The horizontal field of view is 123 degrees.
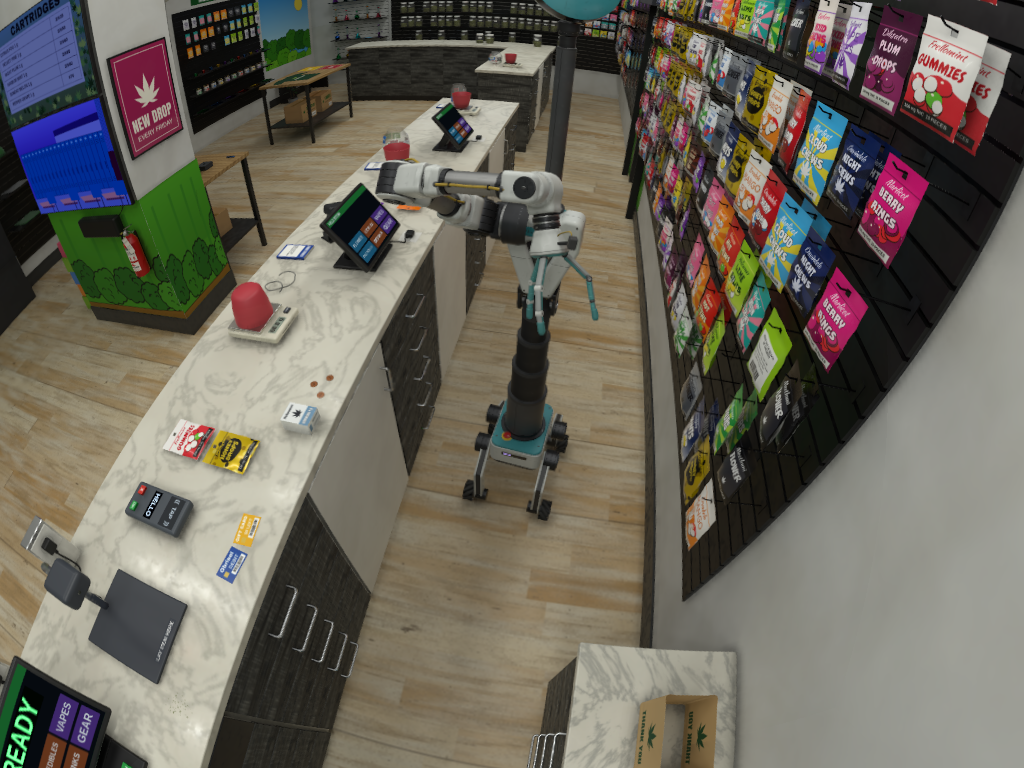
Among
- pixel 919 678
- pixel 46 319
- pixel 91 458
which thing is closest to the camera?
pixel 919 678

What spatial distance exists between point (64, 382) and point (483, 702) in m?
3.699

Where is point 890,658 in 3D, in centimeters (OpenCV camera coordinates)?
(58.4, 42.4, 48.7)

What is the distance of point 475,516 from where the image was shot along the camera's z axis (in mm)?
2214

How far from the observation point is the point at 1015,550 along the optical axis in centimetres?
32.0

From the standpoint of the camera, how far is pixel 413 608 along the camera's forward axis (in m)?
1.885

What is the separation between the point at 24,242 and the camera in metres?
3.140

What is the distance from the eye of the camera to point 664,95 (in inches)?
100.43

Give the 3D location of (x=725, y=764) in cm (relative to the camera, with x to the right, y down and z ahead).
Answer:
(50.5, 90.0, 80.0)

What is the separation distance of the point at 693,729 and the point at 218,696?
105.0 centimetres

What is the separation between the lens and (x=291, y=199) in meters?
4.383

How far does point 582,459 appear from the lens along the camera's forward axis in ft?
8.100

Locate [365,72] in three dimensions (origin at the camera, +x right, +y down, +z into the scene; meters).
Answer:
(-2.518, -5.355, 6.758)

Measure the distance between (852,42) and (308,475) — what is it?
1507mm

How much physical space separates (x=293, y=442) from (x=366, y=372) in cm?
35.3

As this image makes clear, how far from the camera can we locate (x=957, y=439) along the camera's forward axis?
47.2 cm

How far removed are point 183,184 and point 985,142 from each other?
3.705 meters

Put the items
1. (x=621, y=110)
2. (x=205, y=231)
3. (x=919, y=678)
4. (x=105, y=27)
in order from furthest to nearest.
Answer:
(x=621, y=110) > (x=205, y=231) > (x=105, y=27) > (x=919, y=678)

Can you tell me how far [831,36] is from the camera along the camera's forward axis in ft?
1.937

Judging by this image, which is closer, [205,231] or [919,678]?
[919,678]

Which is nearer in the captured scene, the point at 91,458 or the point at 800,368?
the point at 800,368

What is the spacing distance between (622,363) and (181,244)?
3084 millimetres

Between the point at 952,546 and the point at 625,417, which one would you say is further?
the point at 625,417
